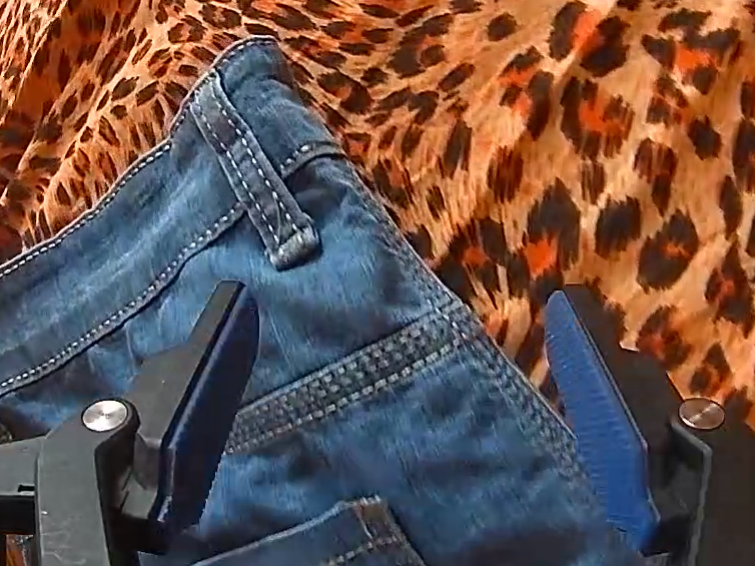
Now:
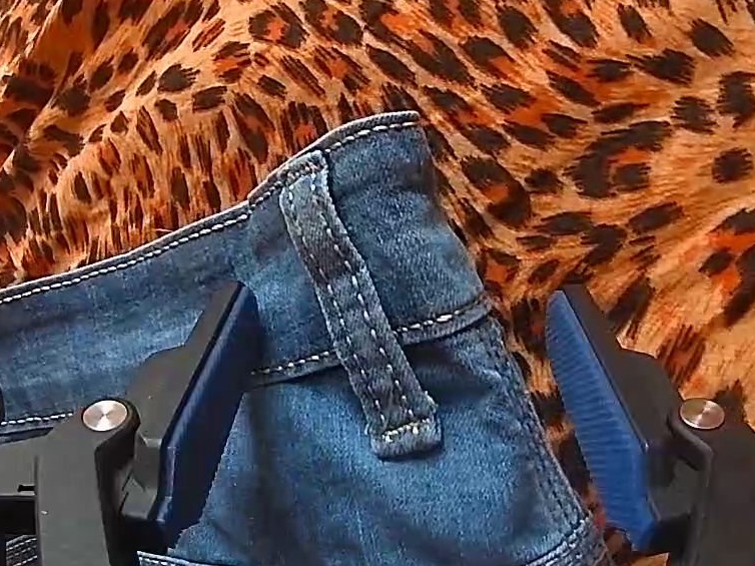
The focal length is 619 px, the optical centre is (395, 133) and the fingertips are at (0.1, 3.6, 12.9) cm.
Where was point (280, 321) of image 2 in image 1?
[199, 203]
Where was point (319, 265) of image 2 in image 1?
[220, 139]
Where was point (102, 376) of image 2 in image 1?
[84, 306]
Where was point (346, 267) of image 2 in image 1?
[238, 134]
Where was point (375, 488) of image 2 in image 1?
[278, 290]
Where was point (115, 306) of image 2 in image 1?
[89, 249]
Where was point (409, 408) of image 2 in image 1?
[292, 223]
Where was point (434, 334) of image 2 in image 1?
[300, 161]
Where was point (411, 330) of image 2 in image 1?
[285, 165]
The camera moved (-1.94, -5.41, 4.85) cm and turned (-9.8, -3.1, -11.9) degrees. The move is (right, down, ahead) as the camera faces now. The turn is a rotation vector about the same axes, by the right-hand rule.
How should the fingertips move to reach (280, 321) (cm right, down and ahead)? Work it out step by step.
Match in image 1: (199, 203)
Lens distortion: small
Corrected for the turn = (199, 203) rotated by (9.8, 3.1, 11.9) degrees = (236, 59)
Shift in y = 59 - 321 = -262 px
Pixels from centre = 59 - 133 = -74 px
Depth = (focal length · move down - pixels from centre · move ahead) / shift = (619 · (-5.41) - (-74) · 4.85) / (-262) = (-3348.79 - (-358.9)) / (-262) = -2989.89 / (-262) = 11.4 cm
Right of the camera ≈ -2.2 cm
Down from the camera ≈ 3.6 cm
Offset = (right, down, depth) - fingertips = (-2.2, 3.6, 11.4) - (0.1, 3.6, 12.9) = (-2.3, 0.0, -1.5) cm
Between the fingers? maybe
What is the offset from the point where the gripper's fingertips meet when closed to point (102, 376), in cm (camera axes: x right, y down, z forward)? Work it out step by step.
Match in image 1: (84, 306)
Lens distortion: too large to triangulate
Estimated depth ≈ 13.6 cm
Right of the camera ≈ -7.5 cm
Down from the camera ≈ 6.2 cm
Offset = (right, down, depth) - fingertips = (-7.5, 6.2, 13.6) - (0.1, 3.6, 12.9) = (-7.6, 2.6, 0.7) cm
Between the fingers? no
